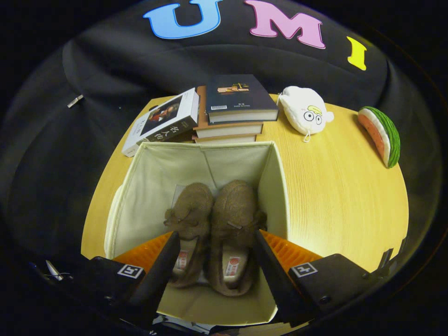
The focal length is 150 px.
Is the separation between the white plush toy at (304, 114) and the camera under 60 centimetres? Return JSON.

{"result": true}

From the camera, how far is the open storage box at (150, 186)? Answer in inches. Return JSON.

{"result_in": 8.6}

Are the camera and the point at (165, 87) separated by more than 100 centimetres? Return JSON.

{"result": false}

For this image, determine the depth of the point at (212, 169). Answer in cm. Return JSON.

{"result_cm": 24.3}

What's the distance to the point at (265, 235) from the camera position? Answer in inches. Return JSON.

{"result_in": 5.1}

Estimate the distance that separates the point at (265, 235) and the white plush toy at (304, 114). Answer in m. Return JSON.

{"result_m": 0.388}

